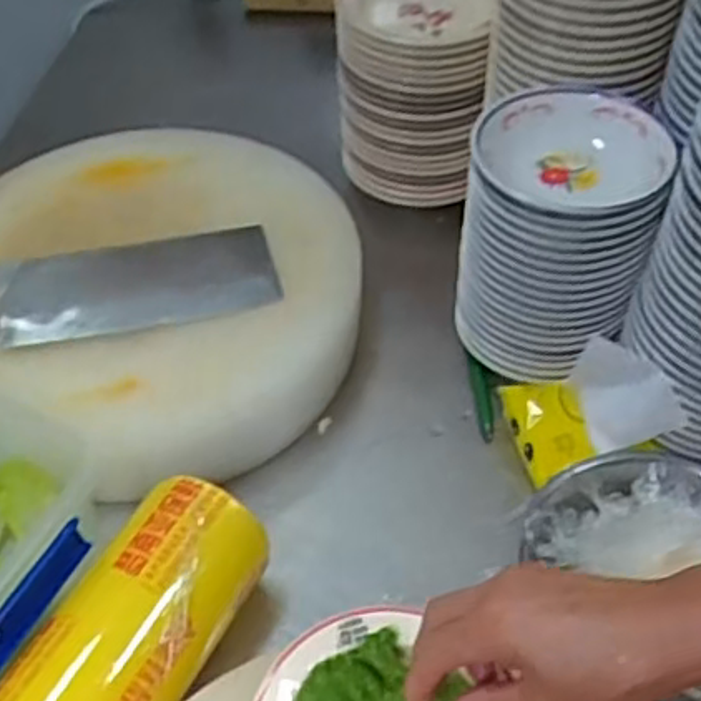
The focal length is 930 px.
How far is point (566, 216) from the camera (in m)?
0.70
